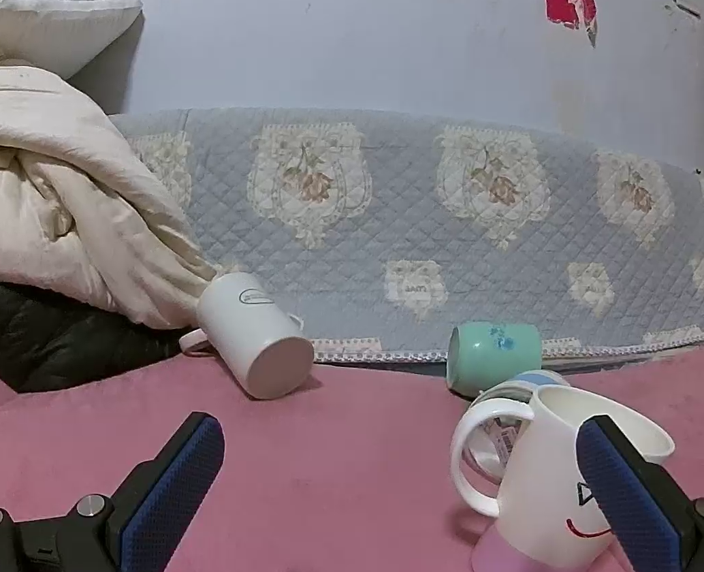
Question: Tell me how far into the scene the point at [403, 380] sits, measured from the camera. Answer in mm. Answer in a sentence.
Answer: The distance from the camera to the point at [403, 380] is 447 mm.

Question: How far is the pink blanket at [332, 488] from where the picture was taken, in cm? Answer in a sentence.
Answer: The depth of the pink blanket at [332, 488] is 24.9 cm.

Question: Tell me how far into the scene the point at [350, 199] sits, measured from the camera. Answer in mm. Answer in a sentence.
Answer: The point at [350, 199] is at a depth of 620 mm.

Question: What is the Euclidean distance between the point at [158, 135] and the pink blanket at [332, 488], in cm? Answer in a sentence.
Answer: The segment joining the point at [158, 135] and the pink blanket at [332, 488] has a length of 62.9 cm.

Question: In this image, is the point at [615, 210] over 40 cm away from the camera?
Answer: Yep

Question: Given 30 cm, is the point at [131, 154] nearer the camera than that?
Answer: Nope

